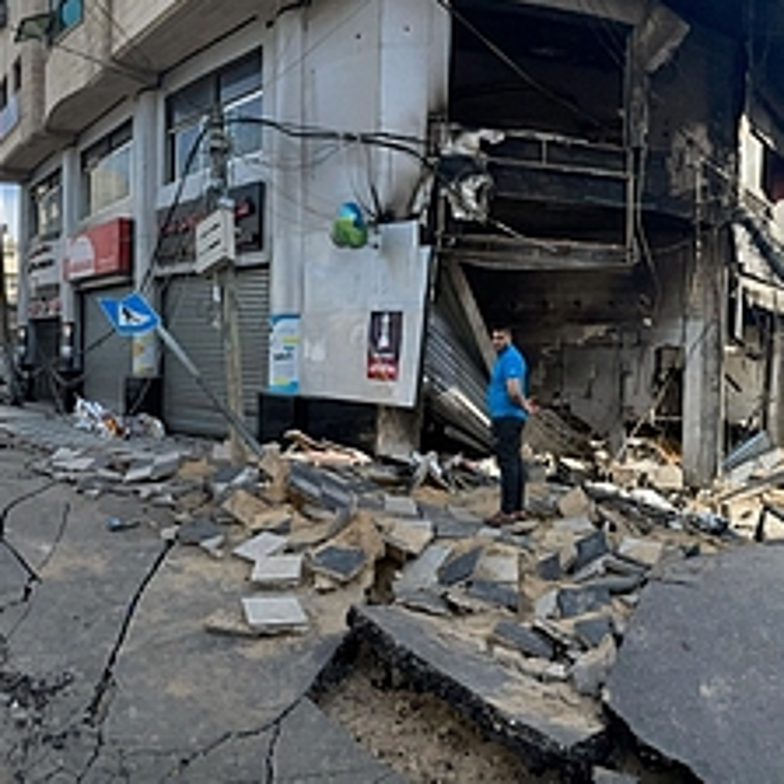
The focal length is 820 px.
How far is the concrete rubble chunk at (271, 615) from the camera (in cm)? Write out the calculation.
Opposite edges: (242, 614), (307, 612)
True size: about 38.3 cm
Apparent size = sqrt((307 - 242)^2 + (614 - 612)^2) = 65 px
Distance = focal length * true size / apparent size = 820 * 38.3 / 65 = 483.2 cm
